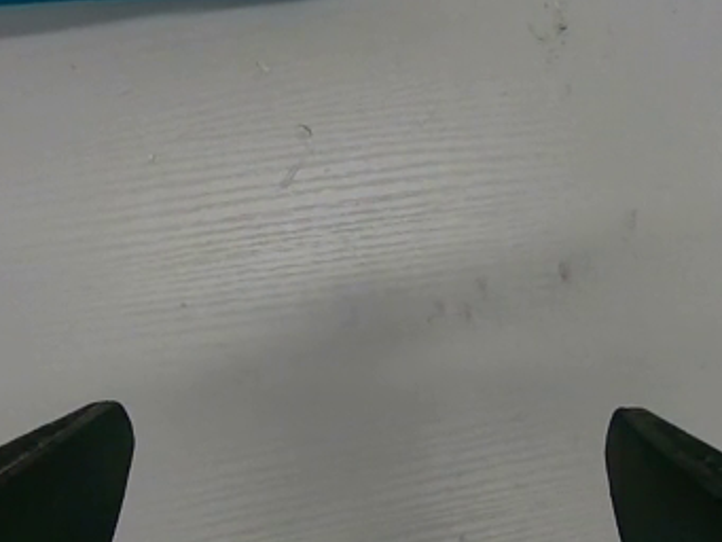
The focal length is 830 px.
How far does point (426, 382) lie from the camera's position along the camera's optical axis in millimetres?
289

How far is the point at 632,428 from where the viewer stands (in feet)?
0.435

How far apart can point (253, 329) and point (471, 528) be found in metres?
0.105

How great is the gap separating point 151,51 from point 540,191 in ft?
0.467

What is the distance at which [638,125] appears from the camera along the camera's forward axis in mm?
292

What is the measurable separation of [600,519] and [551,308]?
7.9 cm

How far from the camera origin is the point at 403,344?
290mm

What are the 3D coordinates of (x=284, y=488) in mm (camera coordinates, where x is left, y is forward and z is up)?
(27, 288, -76)

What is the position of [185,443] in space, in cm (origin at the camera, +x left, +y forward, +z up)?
(6.1, 28.8, -6.0)

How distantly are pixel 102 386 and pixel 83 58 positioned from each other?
11.2 cm

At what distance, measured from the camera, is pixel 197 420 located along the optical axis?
0.945 ft

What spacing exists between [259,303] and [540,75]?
0.415ft

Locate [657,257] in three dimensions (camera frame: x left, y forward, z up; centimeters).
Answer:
(-10.6, 29.1, 0.5)

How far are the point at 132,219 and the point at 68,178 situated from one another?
2.5 cm

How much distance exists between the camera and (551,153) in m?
0.291

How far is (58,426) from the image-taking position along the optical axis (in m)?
0.133

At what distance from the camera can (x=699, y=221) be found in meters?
0.292

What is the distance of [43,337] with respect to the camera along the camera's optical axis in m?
0.288
